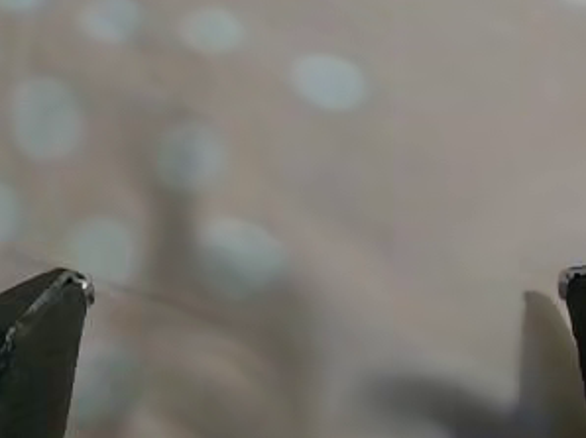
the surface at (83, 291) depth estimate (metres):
0.114
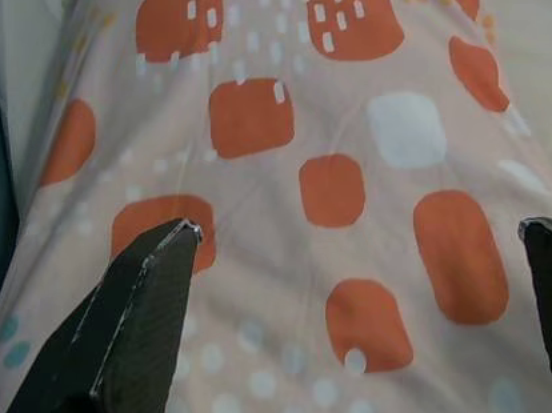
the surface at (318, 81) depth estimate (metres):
0.330
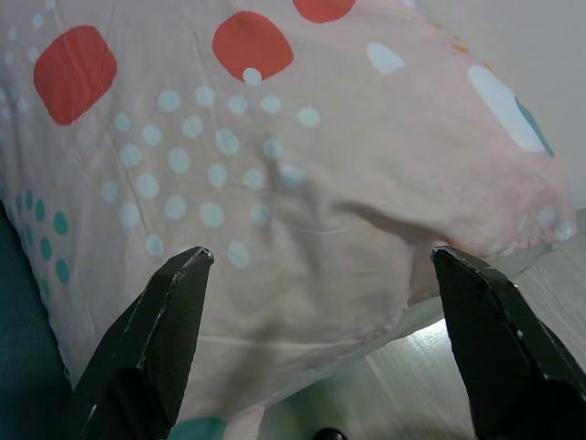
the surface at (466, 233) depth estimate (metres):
0.199
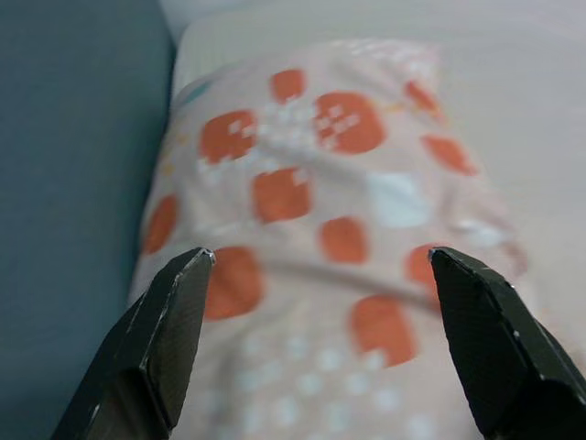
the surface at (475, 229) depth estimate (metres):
0.298
